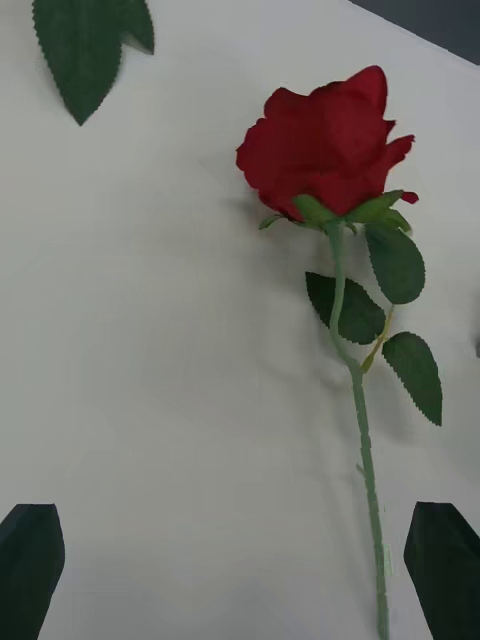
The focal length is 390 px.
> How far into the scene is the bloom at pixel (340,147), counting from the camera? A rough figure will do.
The camera is 17 centimetres from the bloom at pixel (340,147).
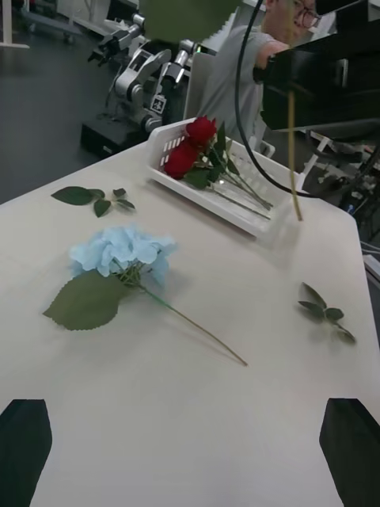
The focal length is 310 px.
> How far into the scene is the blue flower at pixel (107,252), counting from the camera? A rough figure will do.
The camera is 39 centimetres from the blue flower at pixel (107,252).
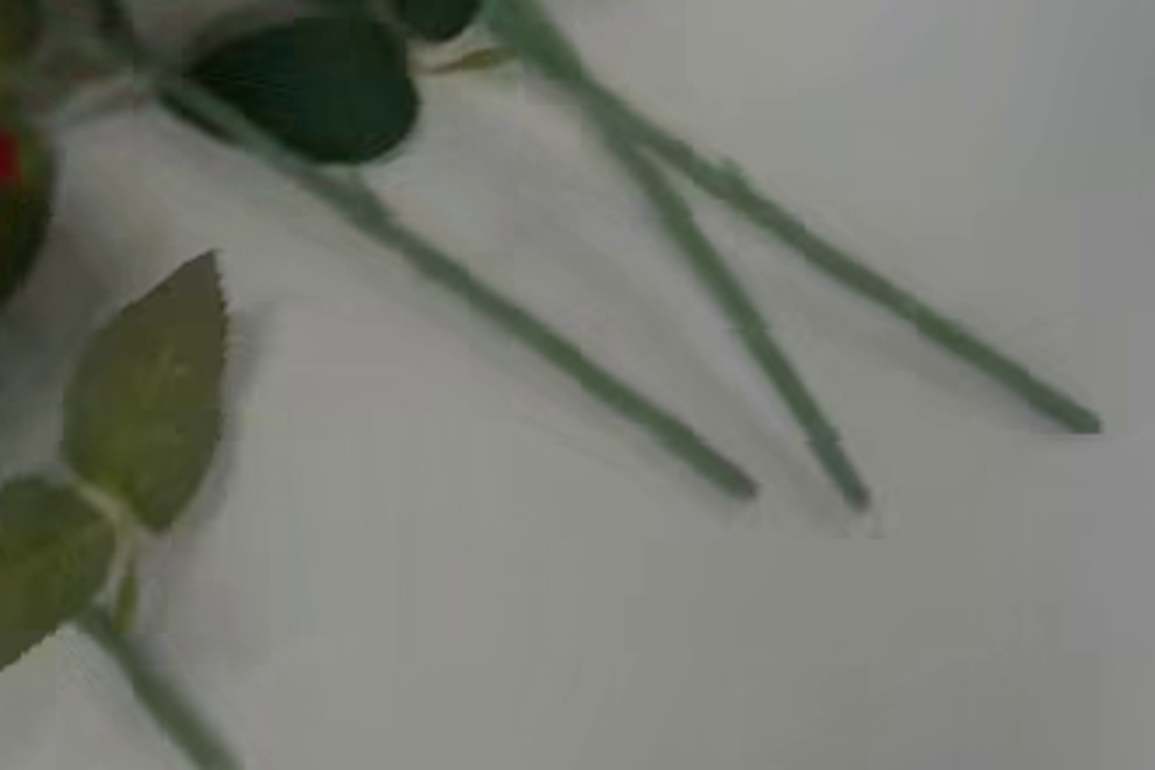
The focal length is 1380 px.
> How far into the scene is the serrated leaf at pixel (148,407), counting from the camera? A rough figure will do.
The camera is 27 centimetres from the serrated leaf at pixel (148,407).
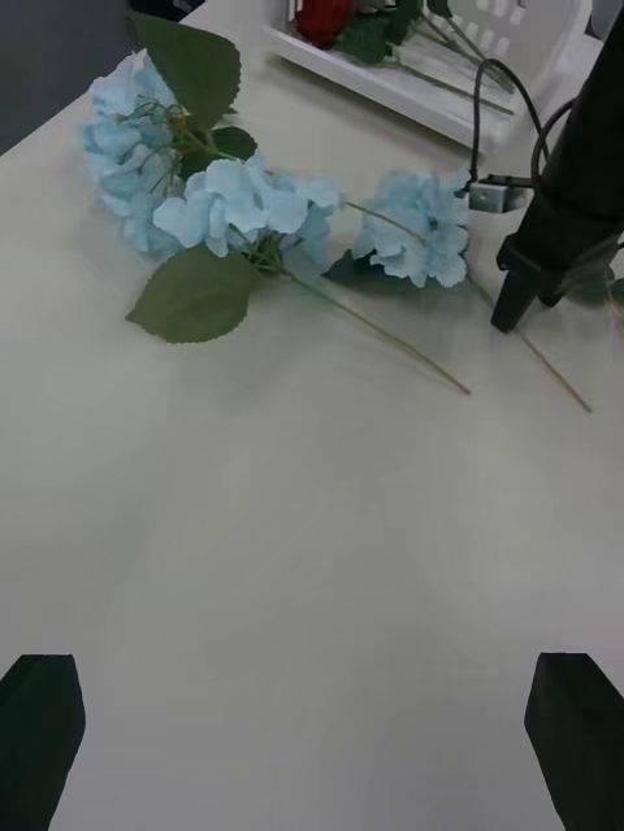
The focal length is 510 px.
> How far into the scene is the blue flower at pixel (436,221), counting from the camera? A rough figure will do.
The camera is 43 centimetres from the blue flower at pixel (436,221).
